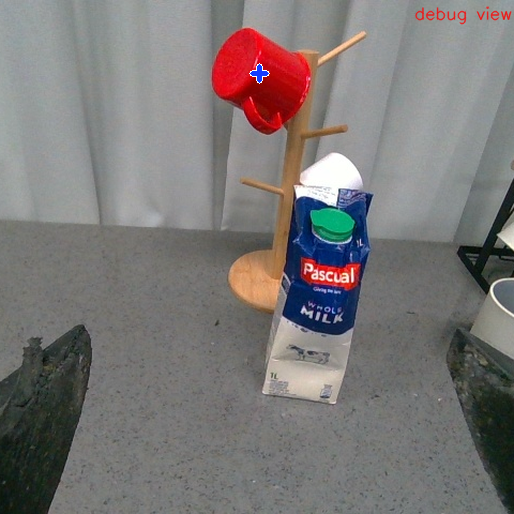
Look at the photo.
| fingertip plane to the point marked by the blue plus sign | 33 centimetres |
